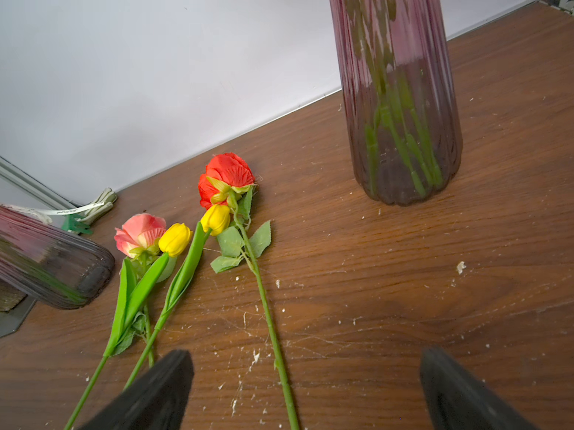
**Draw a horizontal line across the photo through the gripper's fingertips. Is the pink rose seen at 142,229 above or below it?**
Above

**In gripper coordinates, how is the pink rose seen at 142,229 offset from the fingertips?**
Left 0.230 m, down 0.092 m, forward 0.269 m

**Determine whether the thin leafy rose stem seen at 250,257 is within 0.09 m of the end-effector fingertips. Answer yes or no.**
No

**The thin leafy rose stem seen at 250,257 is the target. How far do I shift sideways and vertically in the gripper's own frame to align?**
Left 0.050 m, down 0.080 m

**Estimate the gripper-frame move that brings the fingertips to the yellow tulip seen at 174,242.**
Left 0.163 m, down 0.088 m, forward 0.229 m

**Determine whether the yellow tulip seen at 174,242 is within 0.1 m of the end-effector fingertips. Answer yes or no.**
No

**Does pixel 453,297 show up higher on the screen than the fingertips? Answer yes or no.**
Yes

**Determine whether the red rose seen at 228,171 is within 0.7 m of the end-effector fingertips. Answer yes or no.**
Yes

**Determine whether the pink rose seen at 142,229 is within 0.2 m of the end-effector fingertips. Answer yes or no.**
No

